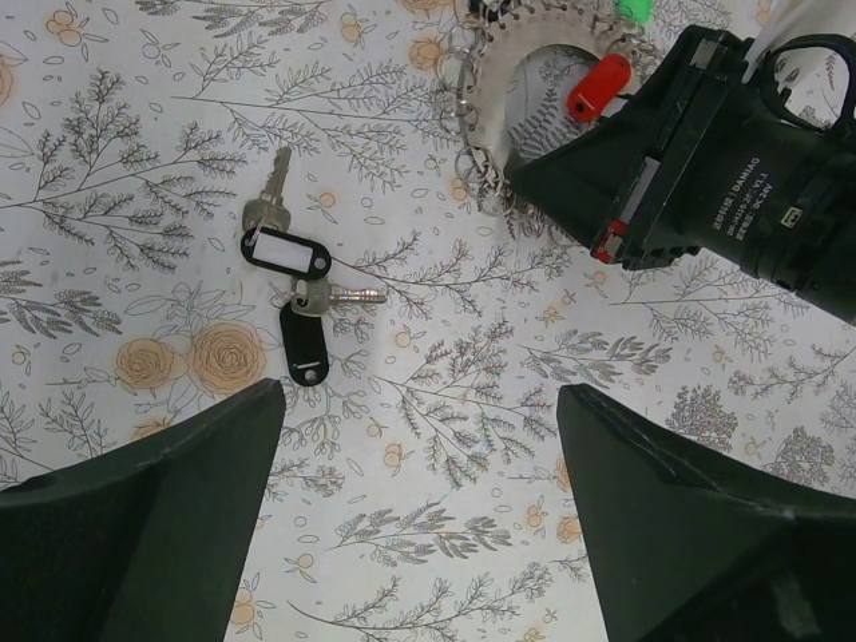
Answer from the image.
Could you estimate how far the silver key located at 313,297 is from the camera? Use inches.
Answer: roughly 11.3 inches
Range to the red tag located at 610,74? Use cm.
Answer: roughly 32.1 centimeters
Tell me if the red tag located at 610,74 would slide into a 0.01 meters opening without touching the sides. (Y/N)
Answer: N
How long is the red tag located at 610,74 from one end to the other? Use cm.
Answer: roughly 4.9 centimeters
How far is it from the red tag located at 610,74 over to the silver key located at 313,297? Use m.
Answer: roughly 0.229 meters
